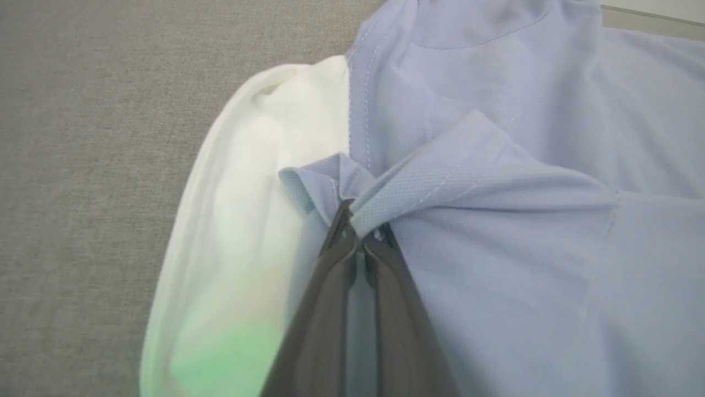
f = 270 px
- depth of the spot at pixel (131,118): 13.7cm
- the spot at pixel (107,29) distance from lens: 17.5cm
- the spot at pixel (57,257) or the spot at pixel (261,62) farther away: the spot at pixel (261,62)
